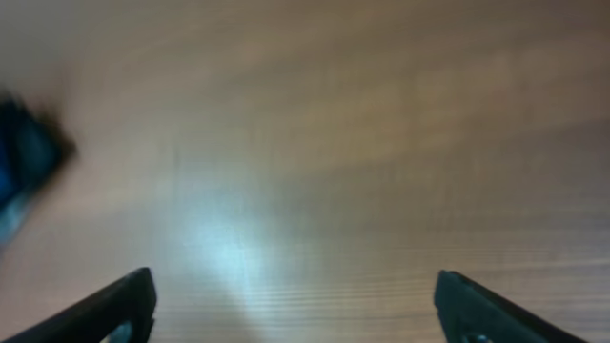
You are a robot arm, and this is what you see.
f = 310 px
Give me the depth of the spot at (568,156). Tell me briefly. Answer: Around 10.5 inches.
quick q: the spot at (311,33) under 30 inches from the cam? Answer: Yes.
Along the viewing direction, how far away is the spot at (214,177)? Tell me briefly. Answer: About 16.1 inches.
